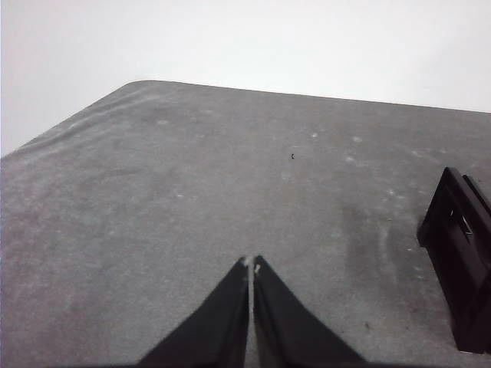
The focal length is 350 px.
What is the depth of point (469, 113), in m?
0.668
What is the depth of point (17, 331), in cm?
23.4
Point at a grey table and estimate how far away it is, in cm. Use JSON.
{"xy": [192, 192], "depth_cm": 38.8}
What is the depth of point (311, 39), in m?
0.651
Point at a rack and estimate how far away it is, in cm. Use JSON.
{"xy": [460, 254], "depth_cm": 26.0}
